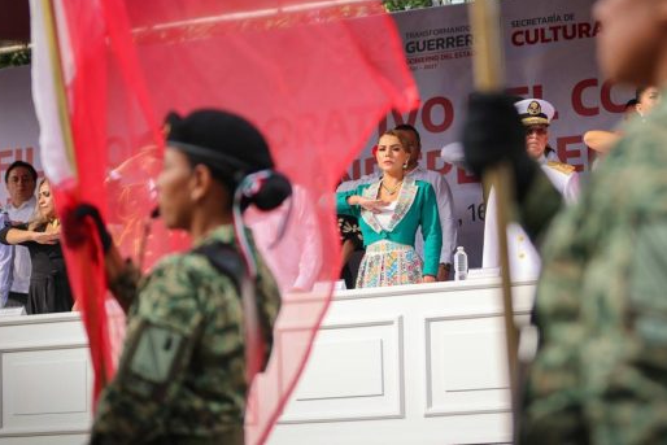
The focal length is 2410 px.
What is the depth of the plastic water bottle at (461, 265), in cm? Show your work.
Opposite edges: (460, 246), (461, 280)
Real size ≈ 20.5 cm
Size in pixels = √((461 - 460)² + (280 - 246)²) = 34 px
Distance from the camera = focal length · real size / size in pixels = 2410 · 20.5 / 34 = 1453.1 cm
